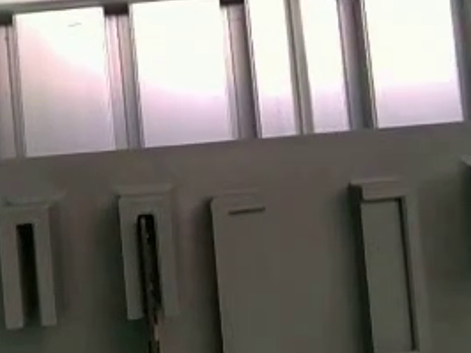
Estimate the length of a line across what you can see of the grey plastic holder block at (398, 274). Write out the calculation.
True size ≈ 1.9 cm
Endpoints: (360, 278), (421, 272)
Apparent size = sqrt((421 - 360)^2 + (278 - 272)^2) = 61 px
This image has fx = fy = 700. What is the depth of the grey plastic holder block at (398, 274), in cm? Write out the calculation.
Distance from the camera = focal length * true size / apparent size = 700 * 1.9 / 61 = 21.8 cm
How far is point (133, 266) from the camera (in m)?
0.21
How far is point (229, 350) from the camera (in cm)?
21.7
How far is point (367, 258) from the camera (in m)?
0.22
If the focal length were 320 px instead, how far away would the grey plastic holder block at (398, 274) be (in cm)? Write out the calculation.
Distance from the camera = focal length * true size / apparent size = 320 * 1.9 / 61 = 10.0 cm
